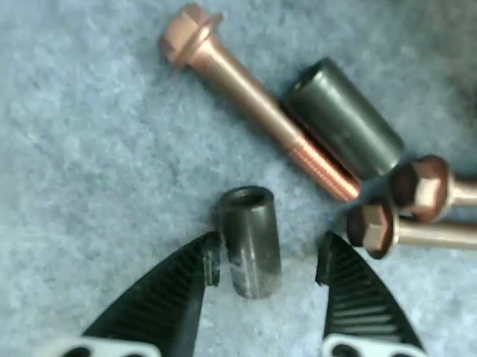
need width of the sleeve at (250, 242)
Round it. Best guess: 2 centimeters.
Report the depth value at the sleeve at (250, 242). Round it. Close to 11 centimeters.
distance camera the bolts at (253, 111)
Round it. It's roughly 10 centimeters from the lens.
